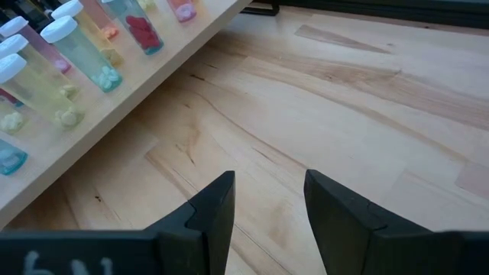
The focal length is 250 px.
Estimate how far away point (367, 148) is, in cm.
16.8
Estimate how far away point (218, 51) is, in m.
0.301
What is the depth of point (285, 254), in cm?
14.4
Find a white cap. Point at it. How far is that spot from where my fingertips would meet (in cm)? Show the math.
Where the fingertips would meet: at (272, 179), depth ≈ 10.9 cm
White cap: at (58, 30), depth ≈ 19.0 cm
Ahead = object depth − fingertip depth = 19.0 − 10.9 = 8.1 cm
Right of the fingertips ≈ -15.9 cm
Down from the fingertips ≈ -10.2 cm
Total distance = √(ahead² + right² + down²) = √(8.1² + (-15.9)² + (-10.2)²) = 20.6 cm
